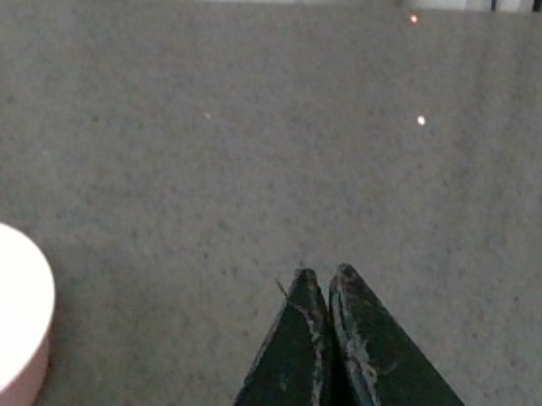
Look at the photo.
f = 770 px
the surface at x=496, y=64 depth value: 568 millimetres
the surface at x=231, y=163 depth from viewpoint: 476 millimetres
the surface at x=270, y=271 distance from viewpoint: 408 millimetres
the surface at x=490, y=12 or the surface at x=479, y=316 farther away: the surface at x=490, y=12
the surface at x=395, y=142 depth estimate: 495 millimetres
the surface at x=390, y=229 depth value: 433 millimetres
